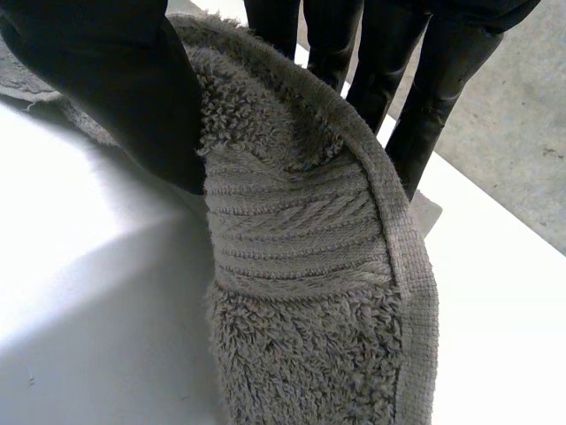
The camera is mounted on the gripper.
Tell me how far into the scene the spot at 535,124 sits, measured from the camera. Roughly is fine. Use a full sentence.
The image puts the spot at 535,124 at a depth of 540 mm.
How far apart are the spot at 467,103 and the spot at 479,212 in real space, point to point? Roughly is fine. Use a full sentence.
From the spot at 467,103 to the spot at 479,212 it is 207 mm.
Does the spot at 467,103 fall at a range of less than 260 mm from the camera? Reply YES or NO.
NO
Compute the depth of the spot at 498,170 in camera coordinates. Roughly is fine. Use a full sentence.
The range from the camera to the spot at 498,170 is 584 mm.
Length of the straight line joining the spot at 470,251 and the spot at 498,170? Roughly is fine. Use a full sentence.
Measured point to point, the spot at 470,251 and the spot at 498,170 are 308 mm apart.
